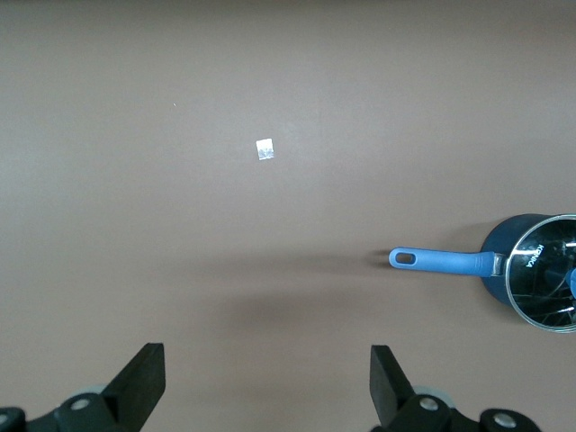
1. Moving the small pale scrap horizontally to reach the handle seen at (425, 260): right or left?
Right.
2. The direction from the small pale scrap to the handle in the image: down or up?
Down.
